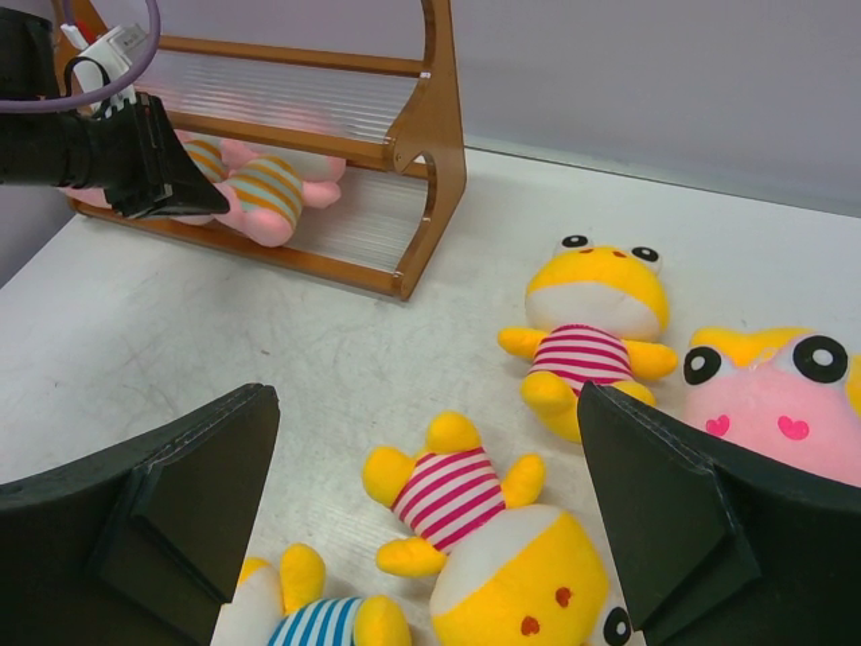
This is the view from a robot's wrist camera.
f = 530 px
Compared with the spot now at the image centre, does the pink toy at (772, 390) slip out of the picture later or earlier when the camera turns right? Return JSON.
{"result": "later"}
If the wrist turned the camera toward the heart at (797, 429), would it be turning left or right? Return JSON.
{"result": "right"}
